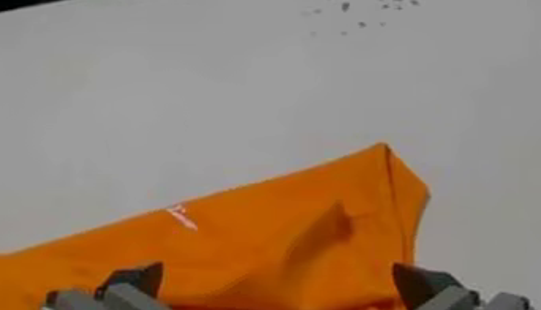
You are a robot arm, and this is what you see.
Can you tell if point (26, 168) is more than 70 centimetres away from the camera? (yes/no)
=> No.
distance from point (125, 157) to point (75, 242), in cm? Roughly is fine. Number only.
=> 9
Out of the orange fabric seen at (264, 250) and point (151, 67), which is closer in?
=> orange fabric seen at (264, 250)
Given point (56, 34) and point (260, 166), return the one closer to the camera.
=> point (260, 166)
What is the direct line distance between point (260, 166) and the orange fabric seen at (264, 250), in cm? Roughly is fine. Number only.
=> 9
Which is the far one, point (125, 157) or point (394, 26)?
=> point (394, 26)
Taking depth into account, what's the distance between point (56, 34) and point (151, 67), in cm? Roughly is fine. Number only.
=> 17
